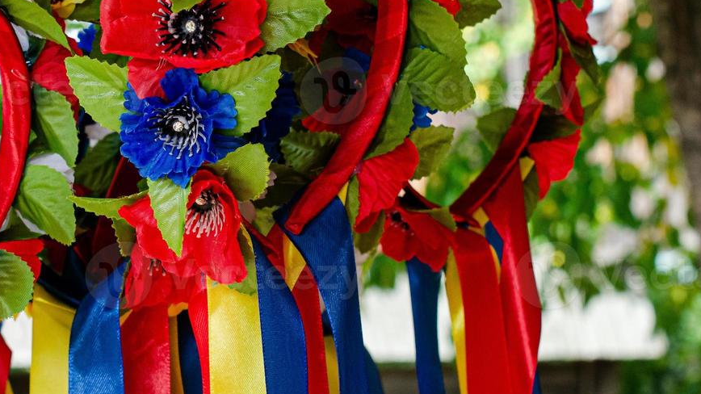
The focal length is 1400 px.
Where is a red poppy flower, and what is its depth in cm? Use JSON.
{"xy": [182, 28], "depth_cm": 64.6}
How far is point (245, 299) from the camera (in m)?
0.70
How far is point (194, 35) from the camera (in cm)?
64.2
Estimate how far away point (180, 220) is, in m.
0.64
